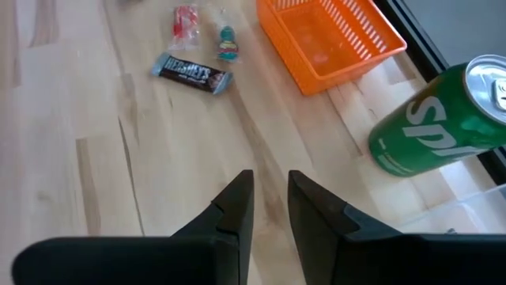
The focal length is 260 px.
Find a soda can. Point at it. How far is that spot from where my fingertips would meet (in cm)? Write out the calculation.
Where the fingertips would meet: at (277, 185), depth: about 10.9 cm
Soda can: at (445, 127), depth: about 17.9 cm
Forward = object depth - fingertip depth = 17.9 - 10.9 = 7.0 cm
Right of the fingertips: about 12.5 cm
Down from the fingertips: about -2.9 cm
Total distance = sqrt(forward^2 + right^2 + down^2) = sqrt(7.0^2 + 12.5^2 + (-2.9)^2) = 14.6 cm
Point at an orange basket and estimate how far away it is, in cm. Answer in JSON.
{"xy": [334, 38], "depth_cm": 32.9}
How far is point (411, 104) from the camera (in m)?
0.210
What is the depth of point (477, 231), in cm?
25.4
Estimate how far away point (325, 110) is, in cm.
29.1
